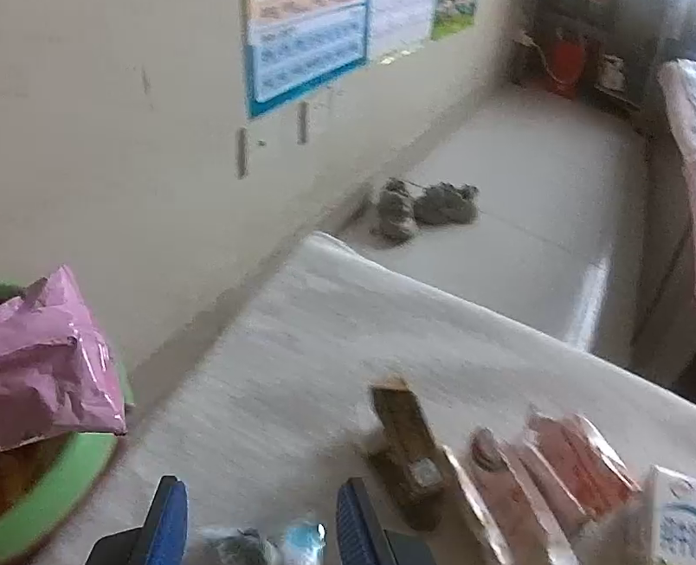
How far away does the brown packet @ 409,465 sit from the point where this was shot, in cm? 26.7 centimetres
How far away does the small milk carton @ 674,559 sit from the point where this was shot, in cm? 24.2 centimetres
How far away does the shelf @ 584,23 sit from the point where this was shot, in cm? 220.7 centimetres
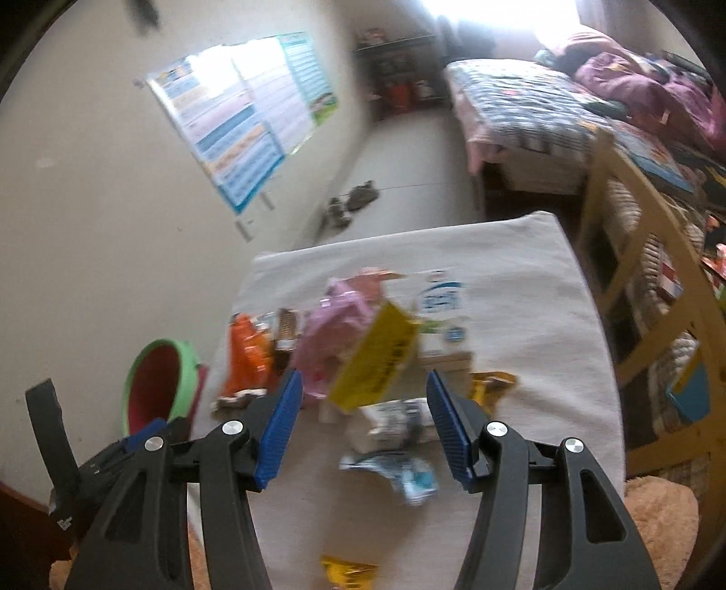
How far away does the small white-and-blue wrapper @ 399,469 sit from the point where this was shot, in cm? 19.9 centimetres
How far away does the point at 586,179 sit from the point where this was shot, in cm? 45.6 centimetres
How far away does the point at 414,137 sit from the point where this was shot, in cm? 163.7 centimetres
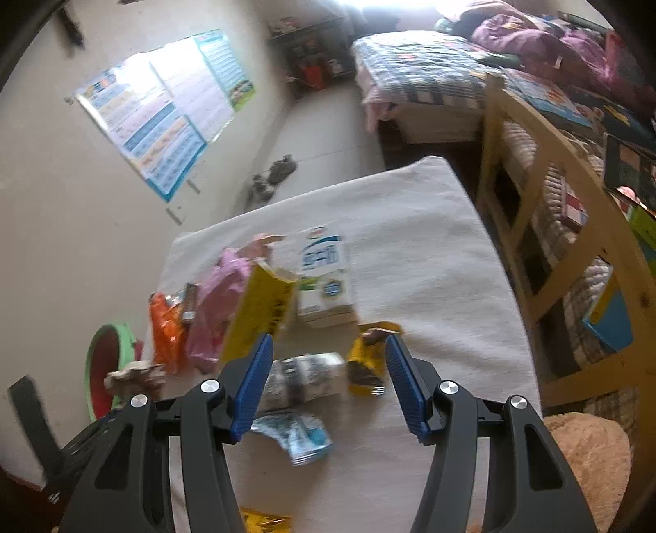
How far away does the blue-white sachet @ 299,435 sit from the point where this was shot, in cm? 18.1 centimetres
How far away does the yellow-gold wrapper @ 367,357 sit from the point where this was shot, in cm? 20.3 centimetres
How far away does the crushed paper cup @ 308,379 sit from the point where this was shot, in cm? 20.0 centimetres
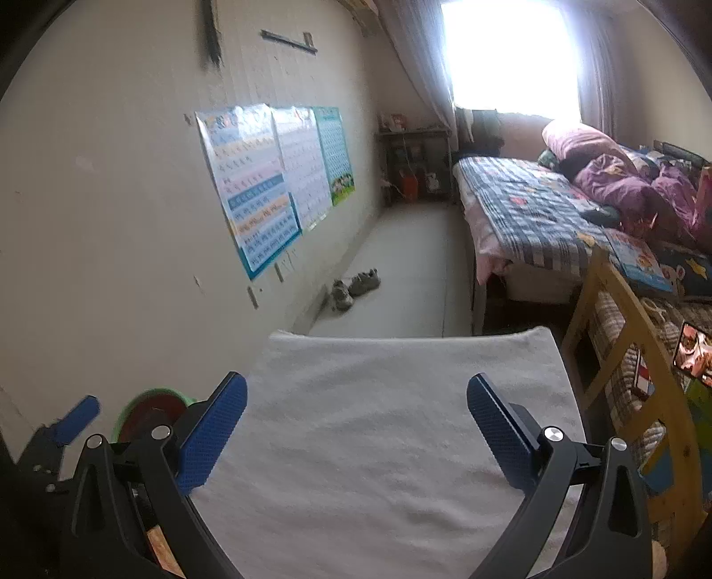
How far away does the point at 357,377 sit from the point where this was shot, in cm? 41.5 centimetres
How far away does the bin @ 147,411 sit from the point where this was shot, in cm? 38.8 centimetres
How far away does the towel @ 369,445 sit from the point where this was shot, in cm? 31.8 centimetres
